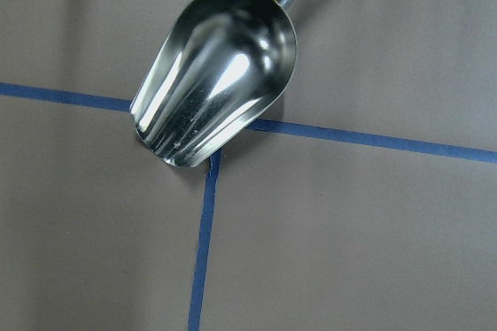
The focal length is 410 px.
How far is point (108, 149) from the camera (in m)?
0.343
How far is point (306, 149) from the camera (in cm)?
35.7
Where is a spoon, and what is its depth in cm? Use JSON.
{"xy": [226, 60], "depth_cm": 32.9}
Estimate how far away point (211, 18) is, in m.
0.323
